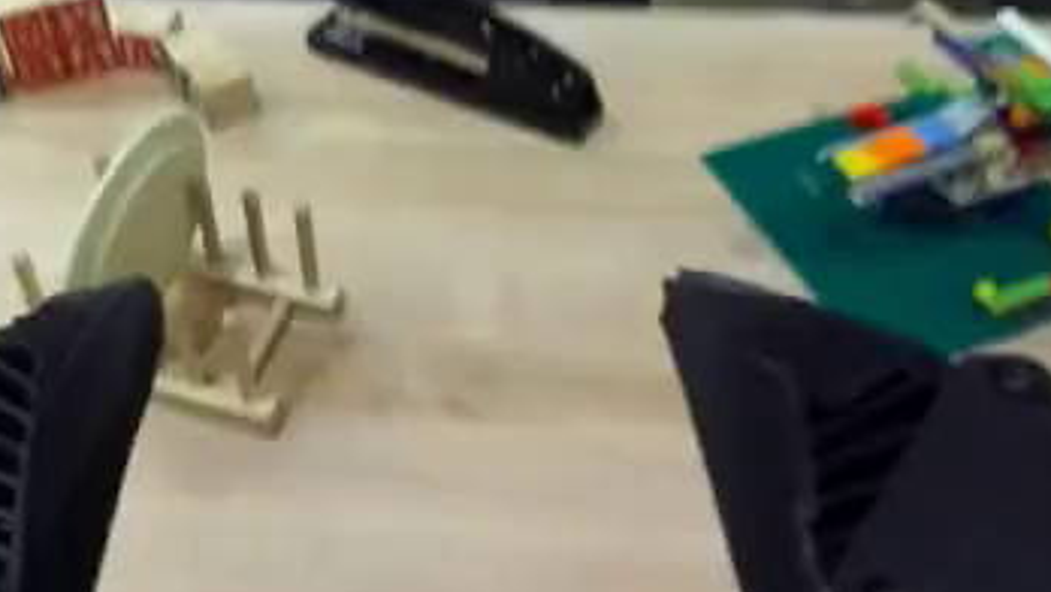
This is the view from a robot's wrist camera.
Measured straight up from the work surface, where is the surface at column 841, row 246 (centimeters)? 0.0 cm
